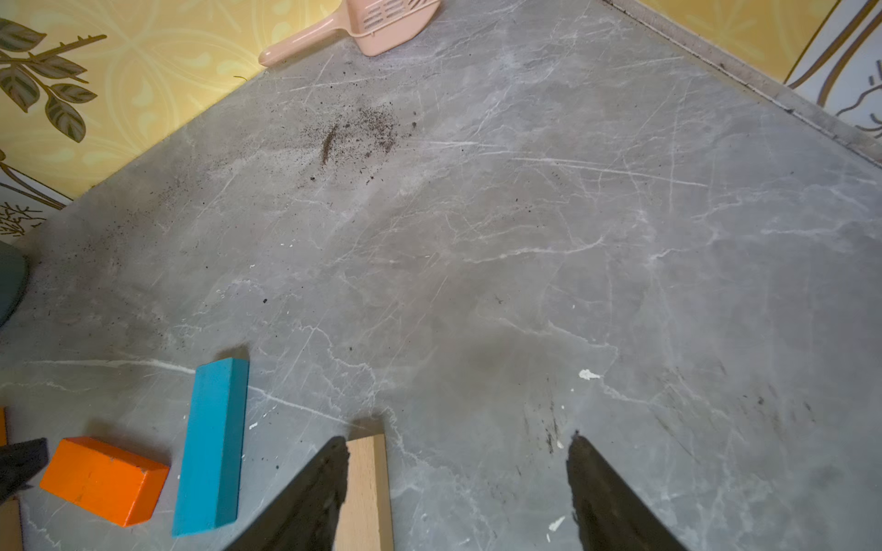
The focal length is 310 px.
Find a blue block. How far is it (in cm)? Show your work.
Location: (206, 508)
Edge pixels: (185, 444), (241, 453)
Size in the image = sqrt((241 - 185)^2 + (453 - 444)^2) = 57 px
Physical size: about 3.5 cm
Depth = focal length * physical size / size in the image = 310 * 3.5 / 57 = 19.0 cm
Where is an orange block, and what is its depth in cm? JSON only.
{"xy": [96, 475], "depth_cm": 20.4}
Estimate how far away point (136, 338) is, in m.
0.256
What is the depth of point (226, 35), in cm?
34.4
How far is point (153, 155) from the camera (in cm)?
34.8
